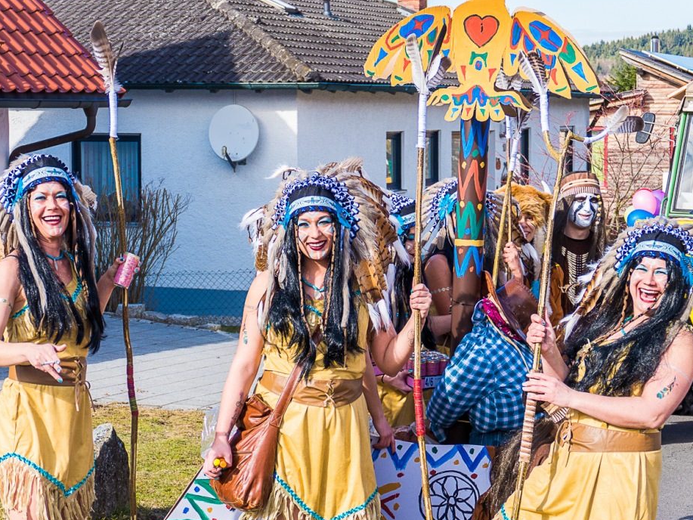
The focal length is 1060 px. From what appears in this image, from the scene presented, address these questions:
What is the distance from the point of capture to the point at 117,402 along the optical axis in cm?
905

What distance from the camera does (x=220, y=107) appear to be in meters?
16.5

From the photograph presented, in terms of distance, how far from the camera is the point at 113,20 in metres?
19.0

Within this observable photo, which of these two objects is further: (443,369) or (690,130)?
(690,130)

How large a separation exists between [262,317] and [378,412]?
29.4 inches

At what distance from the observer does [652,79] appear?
29497 mm

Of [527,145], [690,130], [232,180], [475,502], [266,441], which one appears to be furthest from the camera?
[527,145]

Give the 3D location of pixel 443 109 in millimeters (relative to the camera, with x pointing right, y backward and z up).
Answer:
(1830, -19913, 2838)

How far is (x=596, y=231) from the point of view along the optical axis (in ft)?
21.9

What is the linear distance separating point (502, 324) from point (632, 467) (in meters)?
1.09

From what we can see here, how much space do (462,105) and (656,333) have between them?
1.72 metres

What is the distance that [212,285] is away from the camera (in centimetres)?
1668

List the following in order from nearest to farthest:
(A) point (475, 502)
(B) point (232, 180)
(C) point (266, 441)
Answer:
(C) point (266, 441), (A) point (475, 502), (B) point (232, 180)

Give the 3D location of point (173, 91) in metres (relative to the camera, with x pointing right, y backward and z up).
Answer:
(-2.72, -16.65, 2.66)

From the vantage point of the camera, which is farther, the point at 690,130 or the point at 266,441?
the point at 690,130

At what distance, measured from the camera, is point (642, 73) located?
29.0m

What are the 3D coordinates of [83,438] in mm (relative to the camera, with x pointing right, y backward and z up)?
(-1065, -4303, -724)

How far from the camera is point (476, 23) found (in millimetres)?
4979

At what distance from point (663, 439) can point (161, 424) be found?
3960mm

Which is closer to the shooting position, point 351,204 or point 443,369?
point 351,204

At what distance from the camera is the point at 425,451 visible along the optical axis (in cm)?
425

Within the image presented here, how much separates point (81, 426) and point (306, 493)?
1005 mm

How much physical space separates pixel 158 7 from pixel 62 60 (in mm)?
6858
